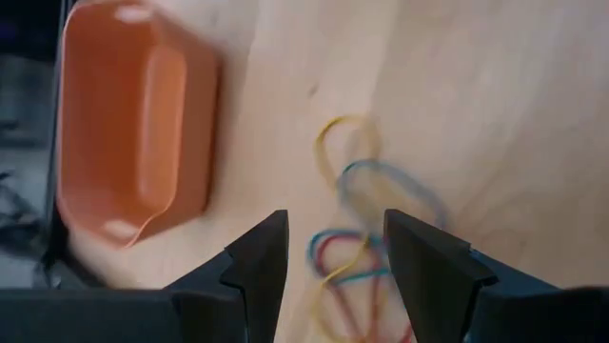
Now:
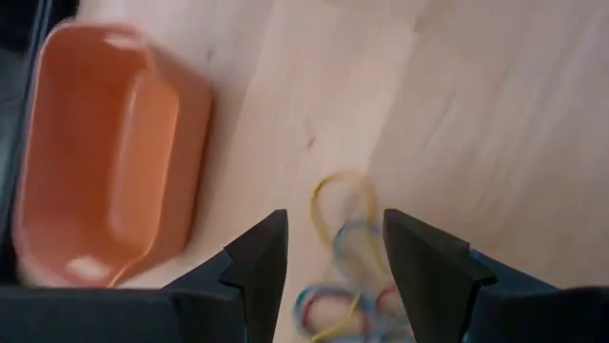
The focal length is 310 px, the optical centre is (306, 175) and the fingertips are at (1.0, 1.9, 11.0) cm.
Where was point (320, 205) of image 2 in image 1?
[326, 146]
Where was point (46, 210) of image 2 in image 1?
[81, 179]
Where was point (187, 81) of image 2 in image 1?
[195, 47]
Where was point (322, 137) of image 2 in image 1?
[322, 88]
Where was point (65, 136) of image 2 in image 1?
[91, 108]
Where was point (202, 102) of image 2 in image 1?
[208, 62]
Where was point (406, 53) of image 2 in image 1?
out of view
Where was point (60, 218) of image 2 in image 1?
[94, 187]
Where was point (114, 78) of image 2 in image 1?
[130, 49]
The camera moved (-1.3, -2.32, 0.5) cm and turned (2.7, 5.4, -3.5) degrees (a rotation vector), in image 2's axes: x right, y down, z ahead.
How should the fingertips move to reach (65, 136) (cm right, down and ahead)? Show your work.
Match in image 1: (91, 108)
Lens distortion: small
Without the rotation = (91, 108) rotated by (-2.7, -5.4, 3.5) degrees = (52, 104)
Parallax in y = 104 − 136 = -32 px
Pixels from centre = 104 − 175 = -71 px
Depth = (focal length × move down − pixels from centre × move ahead) ÷ parallax = (310 × (-2.32) − (-71) × 0.5) ÷ (-32) = (-719.2 − (-35.5)) ÷ (-32) = -683.7 ÷ (-32) = 21.4 cm
Right of the camera ≈ -17.0 cm
Down from the camera ≈ -2.7 cm
From the fingertips = (right, down, depth) − fingertips = (-17.0, -2.7, 21.4) − (1.0, 1.9, 11.0) = (-18.0, -4.6, 10.4) cm
Between the fingers? no
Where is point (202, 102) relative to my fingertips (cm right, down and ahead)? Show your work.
Match in image 1: (208, 62)
Lens distortion: small
Without the rotation = (208, 62) rotated by (-2.7, -5.4, 3.5) degrees = (184, 68)
Parallax in y = 68 − 102 = -34 px
Pixels from centre = 68 − 175 = -107 px
Depth = (focal length × move down − pixels from centre × move ahead) ÷ parallax = (310 × (-2.32) − (-107) × 0.5) ÷ (-34) = (-719.2 − (-53.5)) ÷ (-34) = -665.7 ÷ (-34) = 19.6 cm
Right of the camera = (x − centre x) × depth ÷ focal length = (202 − 306) × 19.6 ÷ 310 = -6.6 cm
Down from the camera = (y − centre y) × depth ÷ focal length = (102 − 175) × 19.6 ÷ 310 = -4.6 cm
From the fingertips = (right, down, depth) − fingertips = (-6.6, -4.6, 19.6) − (1.0, 1.9, 11.0) = (-7.6, -6.5, 8.6) cm
Between the fingers? no
